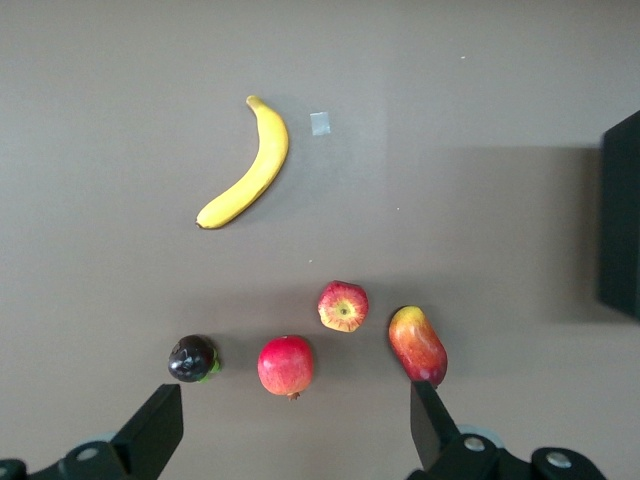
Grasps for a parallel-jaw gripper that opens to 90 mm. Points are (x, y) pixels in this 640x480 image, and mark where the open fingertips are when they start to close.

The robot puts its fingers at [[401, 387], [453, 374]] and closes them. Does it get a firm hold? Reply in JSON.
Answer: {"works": false, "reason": "off_balance"}

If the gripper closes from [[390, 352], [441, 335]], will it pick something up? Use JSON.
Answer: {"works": true}

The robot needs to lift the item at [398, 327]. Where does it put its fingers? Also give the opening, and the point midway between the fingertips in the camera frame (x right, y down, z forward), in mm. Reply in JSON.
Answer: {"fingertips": [[390, 358], [443, 332]], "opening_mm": 82, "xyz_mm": [132, 142, 543]}

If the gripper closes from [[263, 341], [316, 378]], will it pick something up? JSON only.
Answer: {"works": true}

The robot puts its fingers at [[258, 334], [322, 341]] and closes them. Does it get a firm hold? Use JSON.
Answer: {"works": false, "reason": "slips"}

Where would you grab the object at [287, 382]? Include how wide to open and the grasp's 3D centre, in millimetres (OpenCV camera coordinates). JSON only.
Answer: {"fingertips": [[253, 358], [318, 370]], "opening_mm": 90, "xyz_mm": [-51, 166, 535]}

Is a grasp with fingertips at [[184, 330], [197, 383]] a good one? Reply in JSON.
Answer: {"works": true}

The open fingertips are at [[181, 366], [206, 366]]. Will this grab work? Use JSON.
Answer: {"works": false, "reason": "too_narrow"}

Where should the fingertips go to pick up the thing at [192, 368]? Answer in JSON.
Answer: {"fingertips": [[171, 339], [218, 374]]}

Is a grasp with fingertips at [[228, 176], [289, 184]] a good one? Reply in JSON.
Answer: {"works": true}

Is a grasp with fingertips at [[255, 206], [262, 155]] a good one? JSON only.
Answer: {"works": false, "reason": "finger_hits_object"}

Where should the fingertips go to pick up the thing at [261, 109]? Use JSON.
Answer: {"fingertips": [[241, 168], [281, 185]]}

